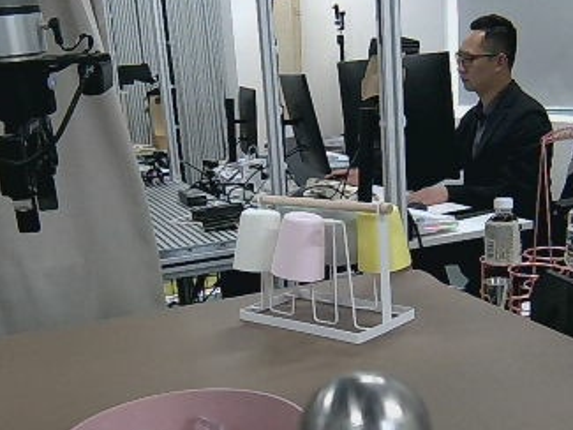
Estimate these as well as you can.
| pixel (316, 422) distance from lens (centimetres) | 13.2 |
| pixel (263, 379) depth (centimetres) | 96.4 |
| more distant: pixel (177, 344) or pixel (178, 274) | pixel (178, 274) |
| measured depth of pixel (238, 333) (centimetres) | 115.1 |
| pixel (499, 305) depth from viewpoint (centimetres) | 127.4 |
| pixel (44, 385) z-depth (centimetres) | 100.4 |
